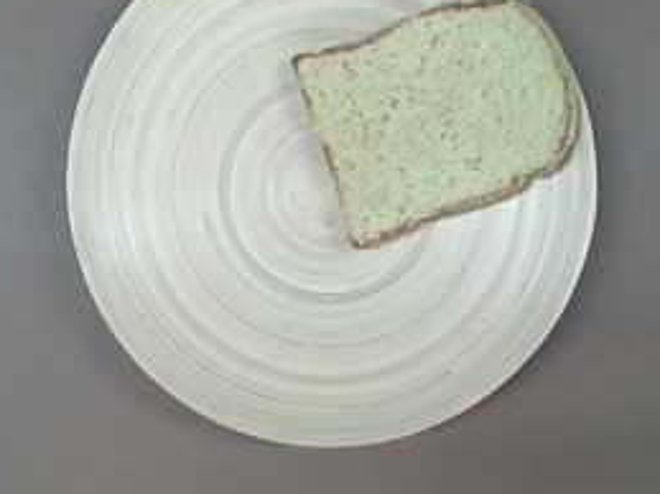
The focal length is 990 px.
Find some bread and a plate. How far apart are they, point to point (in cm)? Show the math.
Bread: at (442, 110), depth: about 55.3 cm
Plate: at (289, 334), depth: about 59.9 cm
Offset across the image: about 15.2 cm
Depth offset = 59.9 - 55.3 = 4.6 cm
Total distance = sqrt(offset across the image^2 + depth offset^2) = sqrt(15.2^2 + 4.6^2) = 15.9 cm
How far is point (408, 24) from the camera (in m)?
0.548
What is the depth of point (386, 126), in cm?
56.3
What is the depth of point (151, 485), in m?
0.632
